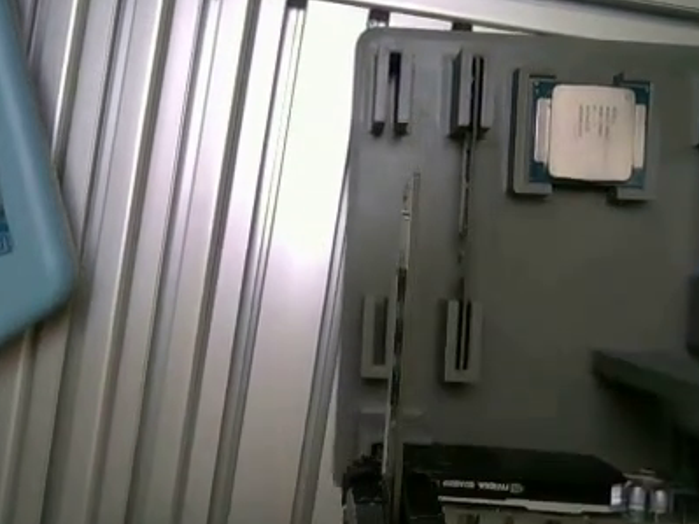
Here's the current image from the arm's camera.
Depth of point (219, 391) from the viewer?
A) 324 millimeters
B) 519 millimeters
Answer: A
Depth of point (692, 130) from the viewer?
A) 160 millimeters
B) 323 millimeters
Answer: B
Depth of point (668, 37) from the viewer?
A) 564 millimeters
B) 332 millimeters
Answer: B
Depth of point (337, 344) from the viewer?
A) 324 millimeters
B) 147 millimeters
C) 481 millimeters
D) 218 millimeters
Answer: A
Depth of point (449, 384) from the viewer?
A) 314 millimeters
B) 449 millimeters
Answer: A
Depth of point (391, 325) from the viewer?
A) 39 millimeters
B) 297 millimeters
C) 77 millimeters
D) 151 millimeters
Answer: B
